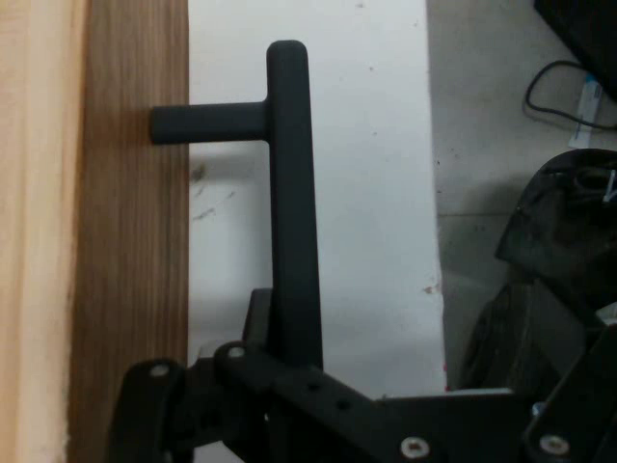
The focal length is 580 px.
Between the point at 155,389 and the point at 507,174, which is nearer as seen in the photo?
the point at 155,389

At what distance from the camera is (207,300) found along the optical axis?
248mm

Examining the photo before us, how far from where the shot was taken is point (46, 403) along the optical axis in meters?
0.106

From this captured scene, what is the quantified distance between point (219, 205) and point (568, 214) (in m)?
0.563

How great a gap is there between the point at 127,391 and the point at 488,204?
33.71 inches

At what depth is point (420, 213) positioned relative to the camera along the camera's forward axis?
0.850 ft

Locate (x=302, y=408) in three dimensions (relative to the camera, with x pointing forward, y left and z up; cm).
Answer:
(10.7, 0.1, -3.3)

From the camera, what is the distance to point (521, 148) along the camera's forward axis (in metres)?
0.936

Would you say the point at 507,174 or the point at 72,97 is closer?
the point at 72,97

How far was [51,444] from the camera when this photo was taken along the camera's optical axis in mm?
105

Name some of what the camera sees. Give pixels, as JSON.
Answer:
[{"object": "black T-shaped handle", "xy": [289, 193]}]

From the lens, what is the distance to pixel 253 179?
0.858ft

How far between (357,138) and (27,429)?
195 mm

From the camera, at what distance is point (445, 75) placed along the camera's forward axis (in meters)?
0.968

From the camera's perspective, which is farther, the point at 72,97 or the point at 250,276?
the point at 250,276

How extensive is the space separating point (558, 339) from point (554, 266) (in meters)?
0.581

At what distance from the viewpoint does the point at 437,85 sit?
3.163 feet

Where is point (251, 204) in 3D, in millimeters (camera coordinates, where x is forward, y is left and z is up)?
(258, 26, 11)
